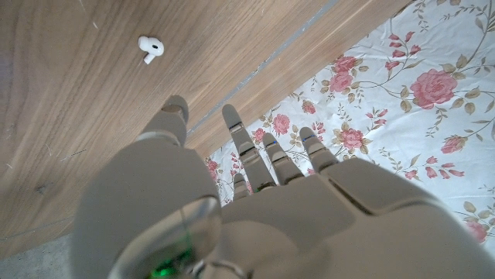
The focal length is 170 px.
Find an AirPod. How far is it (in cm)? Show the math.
Pixel: (149, 47)
Endpoints: (143, 50), (163, 44)
Span in pixels = sqrt((163 - 143)^2 + (50 - 44)^2) = 21 px
Real span: about 2.1 cm
Distance = focal length * real span / span in pixels = 170 * 2.1 / 21 = 17.0 cm
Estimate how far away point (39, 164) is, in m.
0.254
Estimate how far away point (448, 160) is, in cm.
41.7
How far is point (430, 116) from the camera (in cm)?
42.3
